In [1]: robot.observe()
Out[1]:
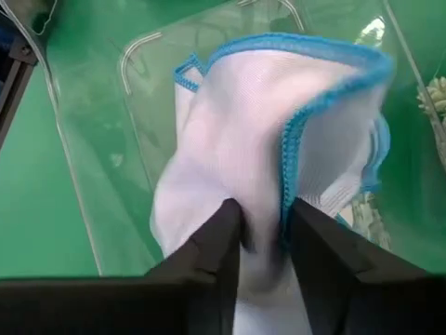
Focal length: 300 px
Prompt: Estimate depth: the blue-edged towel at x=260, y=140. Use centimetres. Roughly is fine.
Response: 10cm.

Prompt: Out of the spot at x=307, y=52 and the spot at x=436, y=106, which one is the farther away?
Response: The spot at x=436, y=106.

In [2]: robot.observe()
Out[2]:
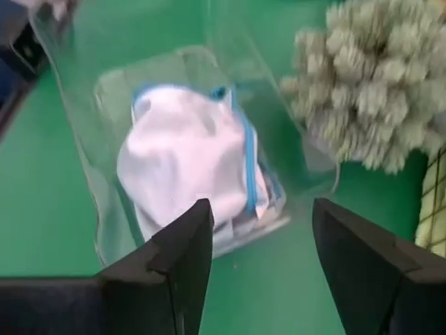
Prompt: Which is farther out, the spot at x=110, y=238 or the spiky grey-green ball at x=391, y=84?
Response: The spot at x=110, y=238.

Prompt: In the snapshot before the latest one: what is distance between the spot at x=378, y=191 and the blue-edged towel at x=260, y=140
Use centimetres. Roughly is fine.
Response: 14cm.

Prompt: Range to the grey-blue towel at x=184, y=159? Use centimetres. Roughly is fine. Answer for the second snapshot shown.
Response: 23cm.

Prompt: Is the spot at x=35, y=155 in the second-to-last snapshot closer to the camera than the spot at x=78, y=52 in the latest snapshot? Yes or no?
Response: Yes.

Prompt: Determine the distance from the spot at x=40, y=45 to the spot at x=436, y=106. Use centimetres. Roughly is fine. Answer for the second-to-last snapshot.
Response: 27cm.

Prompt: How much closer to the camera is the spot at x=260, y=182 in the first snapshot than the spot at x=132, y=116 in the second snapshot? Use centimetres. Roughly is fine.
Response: 20cm.

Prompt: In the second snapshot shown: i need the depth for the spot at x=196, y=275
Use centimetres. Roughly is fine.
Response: 8cm.

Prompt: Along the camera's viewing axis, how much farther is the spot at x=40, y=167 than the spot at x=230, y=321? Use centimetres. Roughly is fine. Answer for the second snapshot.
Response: 4cm.

